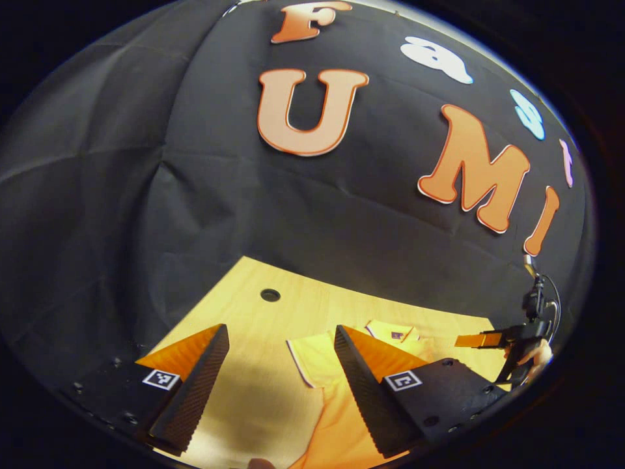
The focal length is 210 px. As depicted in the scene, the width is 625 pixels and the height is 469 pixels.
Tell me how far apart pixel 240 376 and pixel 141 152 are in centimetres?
66.2

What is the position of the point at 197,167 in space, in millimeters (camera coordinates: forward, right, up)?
(516, -330, 228)

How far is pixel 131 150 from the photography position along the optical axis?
342 mm

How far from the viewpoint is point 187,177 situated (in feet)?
1.71

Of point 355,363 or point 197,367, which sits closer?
point 197,367

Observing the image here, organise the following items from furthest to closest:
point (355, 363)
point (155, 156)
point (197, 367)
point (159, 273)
point (159, 273)
point (155, 156)
point (355, 363)
point (197, 367)

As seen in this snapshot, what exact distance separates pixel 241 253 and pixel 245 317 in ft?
0.95

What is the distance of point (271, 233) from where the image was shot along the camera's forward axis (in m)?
0.62

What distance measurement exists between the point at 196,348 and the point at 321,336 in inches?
16.09

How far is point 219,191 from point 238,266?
0.27 metres

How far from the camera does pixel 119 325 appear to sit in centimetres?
40.9

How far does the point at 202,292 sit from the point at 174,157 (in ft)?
1.80

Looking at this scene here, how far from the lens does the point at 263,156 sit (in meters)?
0.55

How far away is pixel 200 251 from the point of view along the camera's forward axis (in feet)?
2.04

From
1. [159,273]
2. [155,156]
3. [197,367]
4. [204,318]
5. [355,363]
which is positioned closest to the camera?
[197,367]

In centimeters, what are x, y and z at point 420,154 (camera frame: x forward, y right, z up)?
(45.3, 28.8, 23.2)

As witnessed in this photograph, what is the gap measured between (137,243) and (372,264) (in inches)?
29.26

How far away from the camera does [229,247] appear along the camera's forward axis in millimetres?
645

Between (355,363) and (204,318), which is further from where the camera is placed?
(204,318)

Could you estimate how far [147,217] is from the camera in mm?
491

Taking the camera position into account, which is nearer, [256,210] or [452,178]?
[452,178]

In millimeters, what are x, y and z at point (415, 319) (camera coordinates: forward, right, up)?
(584, 354, -314)

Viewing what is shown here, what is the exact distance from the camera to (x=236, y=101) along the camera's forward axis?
464 mm
